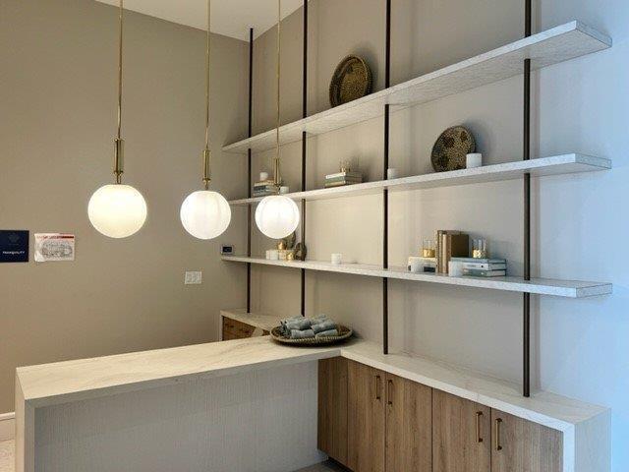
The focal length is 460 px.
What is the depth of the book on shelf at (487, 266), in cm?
223.4
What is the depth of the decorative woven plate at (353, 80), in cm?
320.5
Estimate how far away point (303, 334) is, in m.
2.895
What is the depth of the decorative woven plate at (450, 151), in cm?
254.3
